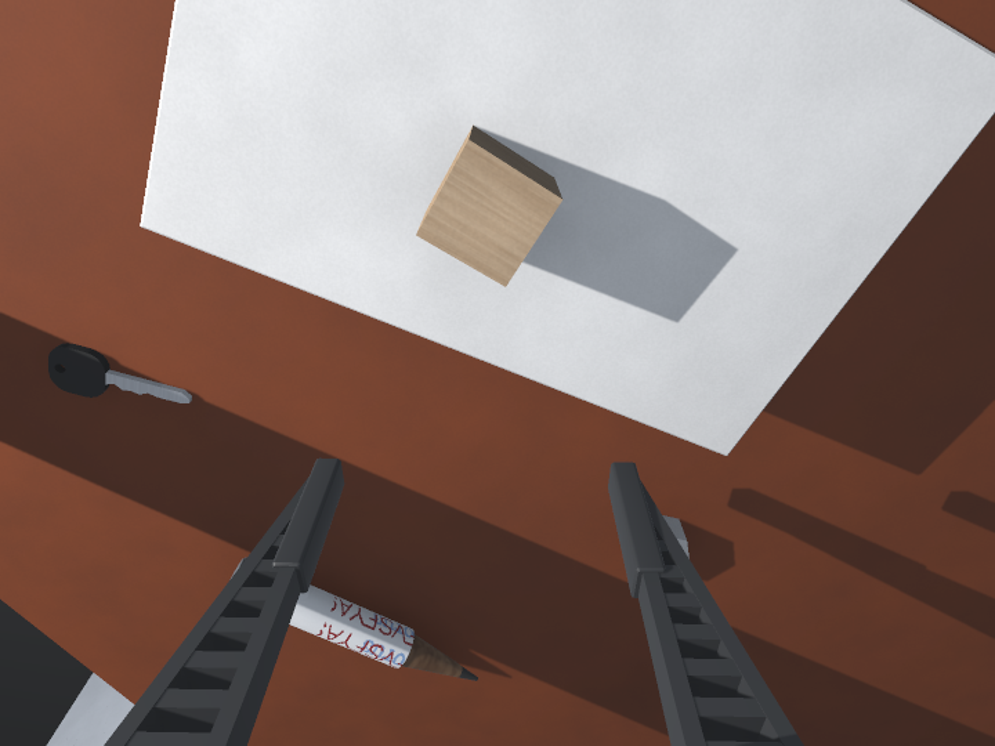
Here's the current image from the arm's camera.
The gripper's vertical error to the marker near <369, 633>, expressed in its own frame, is 14.4 centimeters down.
Measured sideways from the fingers, the position of the marker near <369, 633> is 5.5 centimeters left.
The jaws are nearer to one of the key near <97, 375> and the cube near <489, 207>, namely the cube.
From the wrist cam's viewpoint, getting the tool on the box near <647, 147> means going up.
Your fingertips get to pixel <252, 196> if you move the hand 5.6 centimeters left, 6.6 centimeters up and 2.7 centimeters forward.
